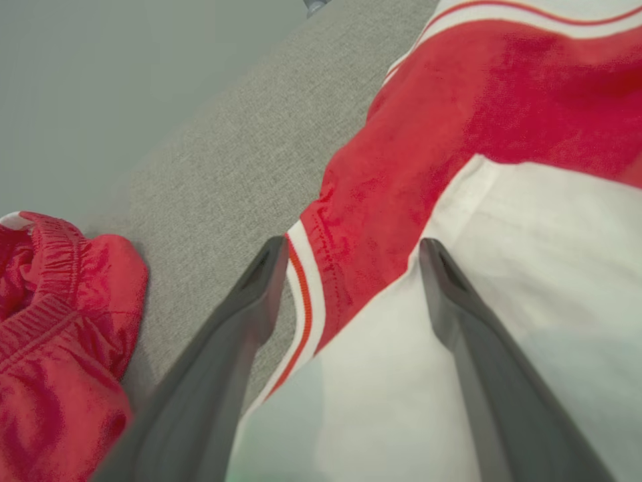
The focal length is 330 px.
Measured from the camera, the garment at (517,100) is 3.7 inches away.
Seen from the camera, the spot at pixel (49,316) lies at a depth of 5.7 inches.
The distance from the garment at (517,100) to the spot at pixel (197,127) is 8.5 inches.
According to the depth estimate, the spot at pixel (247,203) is 6.8 inches from the camera.
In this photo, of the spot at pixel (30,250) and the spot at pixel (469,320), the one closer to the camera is the spot at pixel (469,320).
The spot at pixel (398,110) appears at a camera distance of 4.2 inches.
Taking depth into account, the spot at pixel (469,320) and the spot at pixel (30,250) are 11.5 inches apart.
